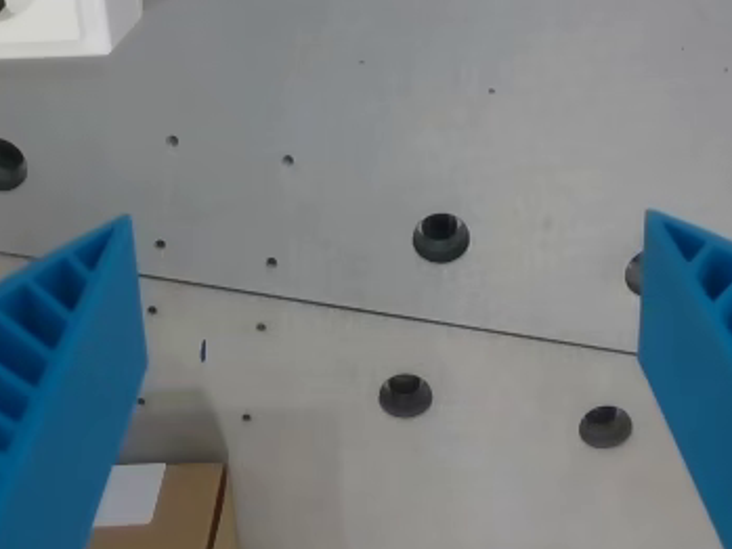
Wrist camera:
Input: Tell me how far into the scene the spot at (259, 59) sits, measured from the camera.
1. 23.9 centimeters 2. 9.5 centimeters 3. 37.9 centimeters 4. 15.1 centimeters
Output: 3
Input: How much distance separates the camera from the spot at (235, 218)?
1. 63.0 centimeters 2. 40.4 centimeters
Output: 2
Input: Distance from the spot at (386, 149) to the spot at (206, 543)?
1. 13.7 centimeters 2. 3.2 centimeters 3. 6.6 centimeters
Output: 1
